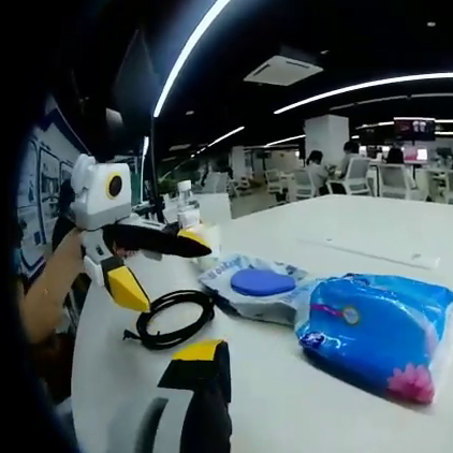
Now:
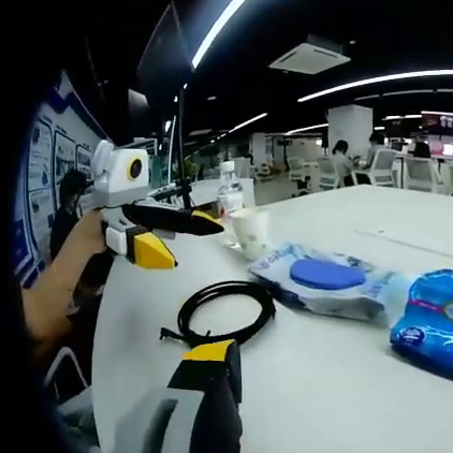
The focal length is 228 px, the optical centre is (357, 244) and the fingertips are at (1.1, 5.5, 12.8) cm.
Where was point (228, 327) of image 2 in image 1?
[173, 328]
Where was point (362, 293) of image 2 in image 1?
[279, 298]
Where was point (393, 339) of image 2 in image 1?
[300, 342]
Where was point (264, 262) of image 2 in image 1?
[212, 273]
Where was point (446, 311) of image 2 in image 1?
[344, 316]
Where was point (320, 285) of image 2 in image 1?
[252, 292]
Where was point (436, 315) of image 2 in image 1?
[337, 319]
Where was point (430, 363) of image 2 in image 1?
[331, 365]
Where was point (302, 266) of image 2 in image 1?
[242, 275]
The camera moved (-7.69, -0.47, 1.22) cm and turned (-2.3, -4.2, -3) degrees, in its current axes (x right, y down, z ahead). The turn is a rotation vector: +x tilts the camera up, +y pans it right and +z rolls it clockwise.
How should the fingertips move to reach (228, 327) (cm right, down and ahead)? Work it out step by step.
Same point in image 1: (173, 328)
Lens distortion: too large to triangulate
Estimated depth ~ 21.8 cm
Right of the camera ~ -14.7 cm
Down from the camera ~ 9.5 cm
Offset = (right, down, depth) - fingertips = (-14.7, 9.5, 21.8) - (1.1, 5.5, 12.8) = (-15.8, 4.0, 9.0) cm
Between the fingers? no
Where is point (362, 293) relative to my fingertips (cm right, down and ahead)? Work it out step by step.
Same point in image 1: (279, 298)
Lens distortion: small
Without the rotation = (279, 298) rotated by (2.3, 4.2, 3) degrees = (295, 284)
Parallax in x = 295 - 362 = -67 px
Pixels from centre = 295 - 357 = -62 px
Depth = (focal length * move right - pixels from centre * move ahead) / parallax = (228 * (-7.69) - (-62) * 1.22) / (-67) = (-1753.32 - (-75.64)) / (-67) = -1677.68 / (-67) = 25.0 cm
Right of the camera ~ 0.6 cm
Down from the camera ~ 5.5 cm
Offset = (right, down, depth) - fingertips = (0.6, 5.5, 25.0) - (1.1, 5.5, 12.8) = (-0.5, 0.0, 12.2) cm
Between the fingers? no
